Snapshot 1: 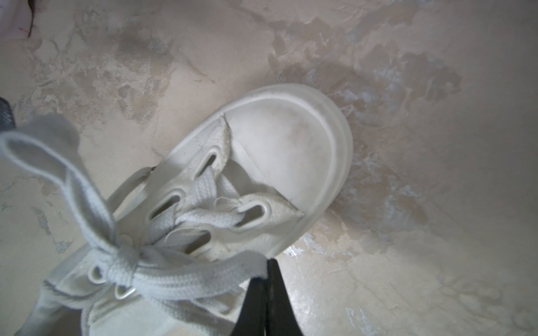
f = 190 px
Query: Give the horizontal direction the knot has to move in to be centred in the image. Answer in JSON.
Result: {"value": "right"}
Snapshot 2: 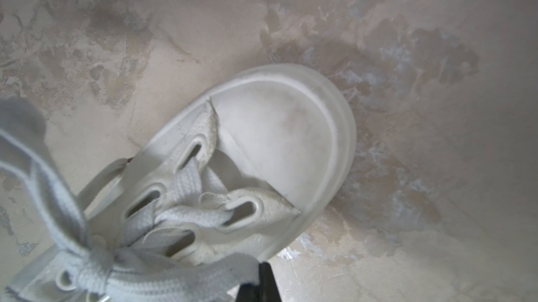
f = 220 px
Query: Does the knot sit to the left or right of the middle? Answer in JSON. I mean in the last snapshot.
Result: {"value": "left"}
